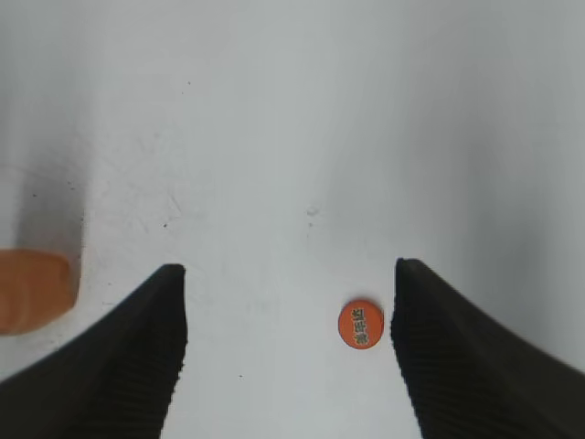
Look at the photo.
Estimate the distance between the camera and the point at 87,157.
I'd estimate 13.6 inches.

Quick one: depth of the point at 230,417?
Looks like 12.1 inches.

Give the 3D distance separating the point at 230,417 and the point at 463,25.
roughly 11.9 inches

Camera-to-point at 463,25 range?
That's 11.4 inches.

